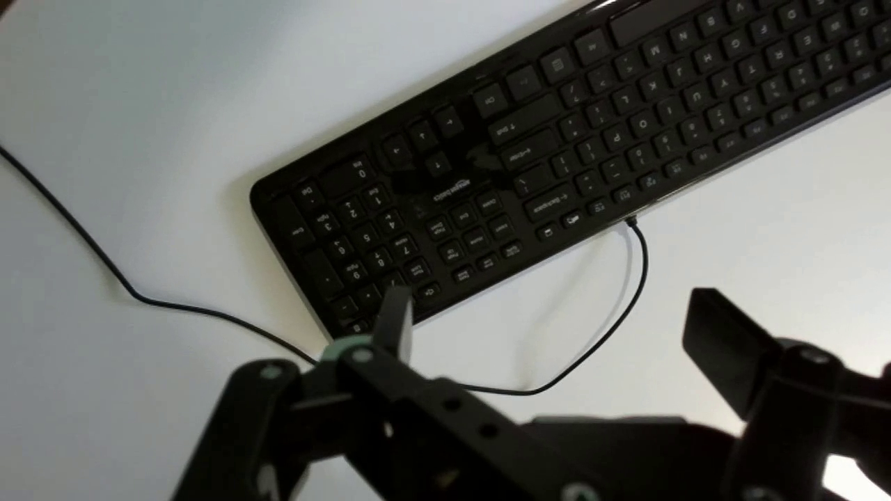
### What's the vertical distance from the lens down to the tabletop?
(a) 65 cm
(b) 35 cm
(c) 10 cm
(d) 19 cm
(b) 35 cm

